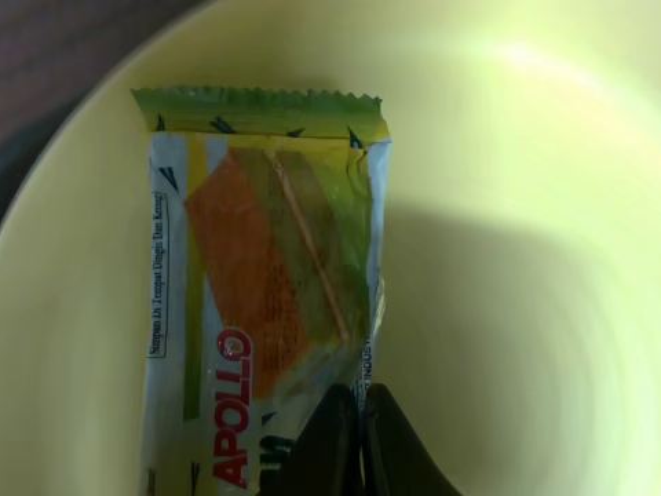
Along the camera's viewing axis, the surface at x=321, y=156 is 9.5 centimeters out.
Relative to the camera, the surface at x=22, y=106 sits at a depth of 13.3 centimeters.
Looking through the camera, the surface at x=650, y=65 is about 8.6 centimeters away.
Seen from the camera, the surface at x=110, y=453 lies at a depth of 10.6 centimeters.
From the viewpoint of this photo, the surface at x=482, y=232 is 10.2 centimeters away.
